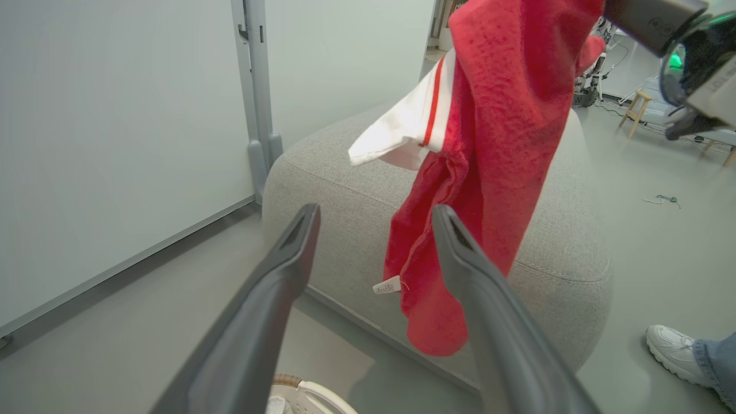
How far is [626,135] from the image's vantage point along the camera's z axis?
2.149 metres

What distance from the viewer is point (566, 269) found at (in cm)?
32.4

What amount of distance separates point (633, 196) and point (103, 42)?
73.50 inches

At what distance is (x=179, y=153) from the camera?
584 mm

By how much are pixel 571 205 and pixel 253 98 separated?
70.3 centimetres

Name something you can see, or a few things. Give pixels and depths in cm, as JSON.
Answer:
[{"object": "seat", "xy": [340, 184], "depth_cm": 42.6}, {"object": "garment", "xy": [495, 144], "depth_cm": 15.5}]

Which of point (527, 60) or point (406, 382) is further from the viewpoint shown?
point (406, 382)

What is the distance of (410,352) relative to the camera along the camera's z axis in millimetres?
475

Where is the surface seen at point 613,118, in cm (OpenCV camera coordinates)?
(231.7, -74.2, 257.6)

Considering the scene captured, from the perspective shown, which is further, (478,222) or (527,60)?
(478,222)

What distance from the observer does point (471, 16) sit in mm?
140

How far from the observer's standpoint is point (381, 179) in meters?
0.421

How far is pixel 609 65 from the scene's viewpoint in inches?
109.49

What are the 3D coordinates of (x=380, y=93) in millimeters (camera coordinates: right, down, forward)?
(49, -439, 1182)

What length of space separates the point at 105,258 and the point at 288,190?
16.39 inches

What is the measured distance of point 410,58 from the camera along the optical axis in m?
1.295

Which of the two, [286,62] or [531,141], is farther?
[286,62]

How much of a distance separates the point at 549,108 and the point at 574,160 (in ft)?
1.730
